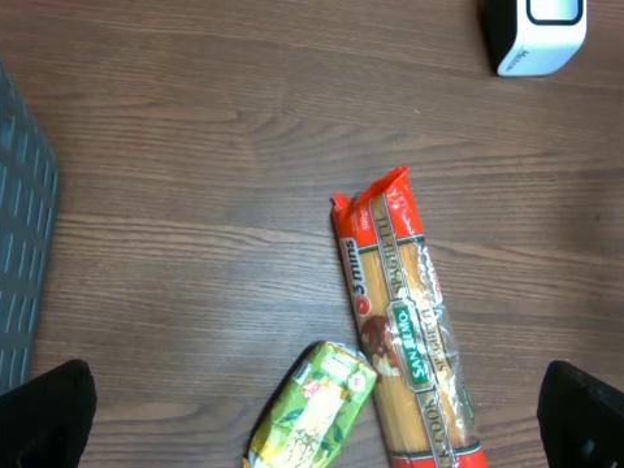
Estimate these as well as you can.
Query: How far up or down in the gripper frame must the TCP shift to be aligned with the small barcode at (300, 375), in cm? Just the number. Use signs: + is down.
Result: 19.3
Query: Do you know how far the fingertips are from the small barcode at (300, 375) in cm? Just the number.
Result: 27.8
